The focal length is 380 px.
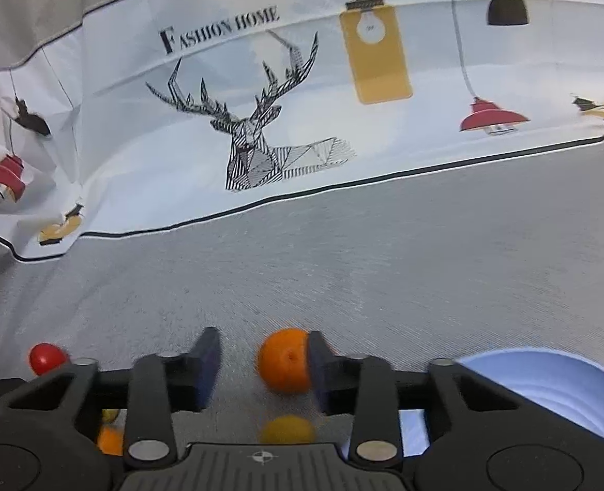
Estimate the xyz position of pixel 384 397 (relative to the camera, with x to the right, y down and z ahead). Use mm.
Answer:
(18, 33, 78)

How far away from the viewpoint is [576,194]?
0.268 metres

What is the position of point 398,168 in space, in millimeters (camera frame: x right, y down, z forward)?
(86, -67, 331)

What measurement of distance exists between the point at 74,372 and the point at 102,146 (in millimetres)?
427

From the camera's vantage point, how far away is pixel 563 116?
335 mm

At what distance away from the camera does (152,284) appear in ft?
0.980

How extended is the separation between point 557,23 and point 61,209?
665mm

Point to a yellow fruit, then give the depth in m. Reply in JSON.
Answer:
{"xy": [286, 428], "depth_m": 0.191}

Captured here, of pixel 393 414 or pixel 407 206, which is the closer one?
pixel 393 414

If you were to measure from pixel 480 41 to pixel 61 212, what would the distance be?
0.546 metres

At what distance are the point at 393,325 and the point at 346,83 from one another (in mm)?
284

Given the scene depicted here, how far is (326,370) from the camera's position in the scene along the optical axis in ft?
0.338

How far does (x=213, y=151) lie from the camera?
1.346 feet

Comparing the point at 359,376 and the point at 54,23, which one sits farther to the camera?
the point at 54,23

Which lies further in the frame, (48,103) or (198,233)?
(48,103)

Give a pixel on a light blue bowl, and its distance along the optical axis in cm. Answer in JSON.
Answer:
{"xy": [578, 397], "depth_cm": 16.4}

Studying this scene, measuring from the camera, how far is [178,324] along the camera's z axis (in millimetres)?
269

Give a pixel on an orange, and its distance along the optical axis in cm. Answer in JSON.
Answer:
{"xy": [285, 358], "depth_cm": 21.2}

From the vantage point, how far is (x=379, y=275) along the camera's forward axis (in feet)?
0.871

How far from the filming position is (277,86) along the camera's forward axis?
0.408m

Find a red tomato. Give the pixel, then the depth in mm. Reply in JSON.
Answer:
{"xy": [46, 356], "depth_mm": 235}
